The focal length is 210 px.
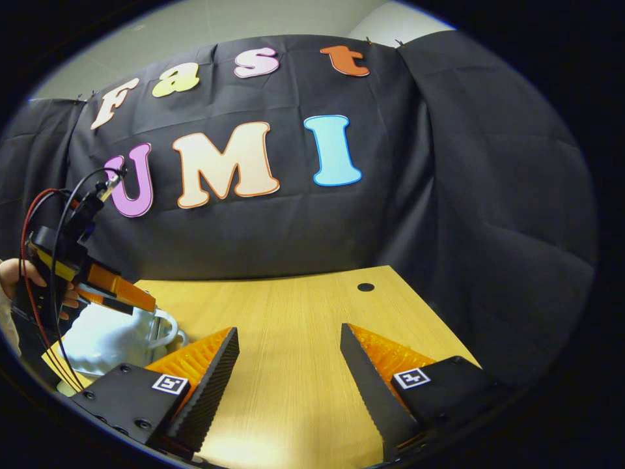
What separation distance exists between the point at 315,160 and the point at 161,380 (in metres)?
0.694

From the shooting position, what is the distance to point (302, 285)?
2.191ft

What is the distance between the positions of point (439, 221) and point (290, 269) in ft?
2.029

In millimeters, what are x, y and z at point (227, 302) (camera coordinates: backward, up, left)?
(-567, -238, 258)

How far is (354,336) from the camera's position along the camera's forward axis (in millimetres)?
127

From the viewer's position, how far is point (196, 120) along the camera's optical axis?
0.564 metres

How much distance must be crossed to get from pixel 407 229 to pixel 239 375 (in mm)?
744

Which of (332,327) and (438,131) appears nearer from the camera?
(332,327)

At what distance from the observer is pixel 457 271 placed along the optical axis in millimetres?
644

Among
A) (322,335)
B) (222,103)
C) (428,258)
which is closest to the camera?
(322,335)

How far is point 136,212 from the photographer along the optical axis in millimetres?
560

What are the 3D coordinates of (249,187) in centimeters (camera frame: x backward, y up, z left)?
(-63.1, 17.3, 19.9)

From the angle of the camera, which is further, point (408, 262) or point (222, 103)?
point (408, 262)

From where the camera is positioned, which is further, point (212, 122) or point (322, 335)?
point (212, 122)

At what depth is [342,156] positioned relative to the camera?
64.3 centimetres

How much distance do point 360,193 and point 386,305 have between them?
1.331 ft

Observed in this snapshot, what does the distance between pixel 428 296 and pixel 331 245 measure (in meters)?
0.553

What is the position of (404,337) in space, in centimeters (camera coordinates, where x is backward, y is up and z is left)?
(-37.7, -25.4, -21.3)

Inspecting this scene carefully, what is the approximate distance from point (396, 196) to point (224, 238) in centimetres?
62.4

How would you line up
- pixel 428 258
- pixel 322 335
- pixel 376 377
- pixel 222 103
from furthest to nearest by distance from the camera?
1. pixel 428 258
2. pixel 222 103
3. pixel 322 335
4. pixel 376 377

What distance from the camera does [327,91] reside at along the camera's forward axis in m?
0.601

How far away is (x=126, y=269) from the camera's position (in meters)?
0.635

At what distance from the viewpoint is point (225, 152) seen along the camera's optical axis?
1.974 ft
